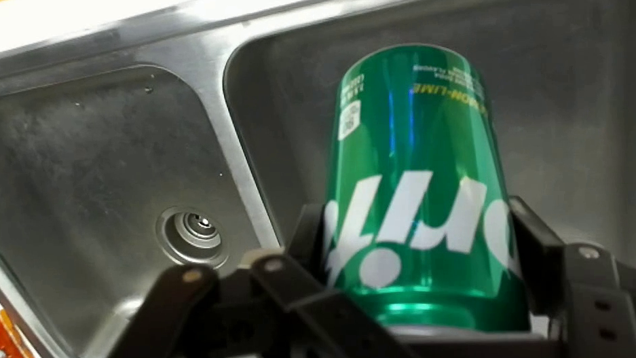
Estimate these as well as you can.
What's the distance to the green can near <415, 181> from the camera position, in centimetres? A rough figure will do. Don't use digits.
Answer:
twelve centimetres
Pick the farther one: point <215, 113> or point <419, 141>.
Answer:
point <215, 113>
I'd like to know the distance between the green can near <415, 181> and point <517, 118>. Use centimetres. A rough figure will do. Don't use digits.
Answer:
forty-four centimetres
Range to point <119, 202>, in centimetres? A rough figure will do. Don't use digits.
Answer:
seventy centimetres
